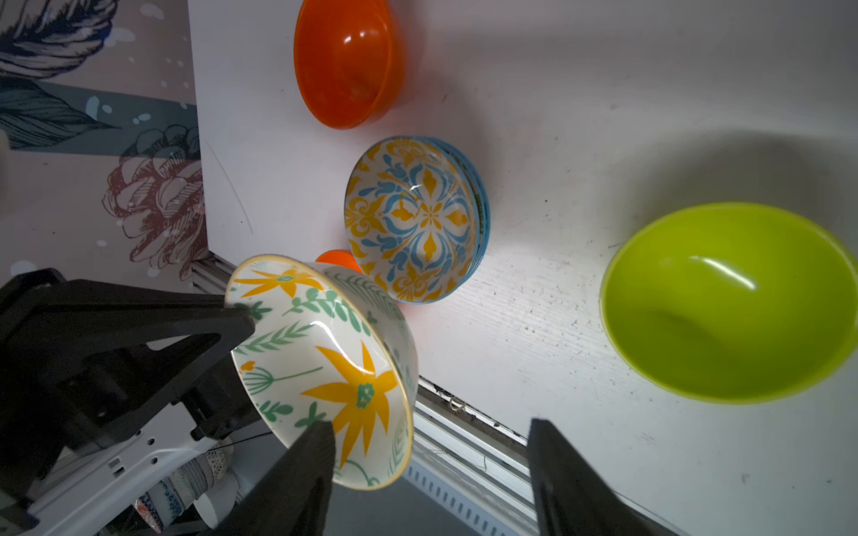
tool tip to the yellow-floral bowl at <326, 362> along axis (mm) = 81
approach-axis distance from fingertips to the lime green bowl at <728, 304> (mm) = 107
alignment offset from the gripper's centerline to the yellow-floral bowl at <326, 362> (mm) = 66 to the left and 47 down
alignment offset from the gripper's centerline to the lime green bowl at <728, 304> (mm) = 197 to the right and 23 down
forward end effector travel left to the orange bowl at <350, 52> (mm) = 276
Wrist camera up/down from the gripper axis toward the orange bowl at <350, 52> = up
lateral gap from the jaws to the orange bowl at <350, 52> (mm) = 78 to the left
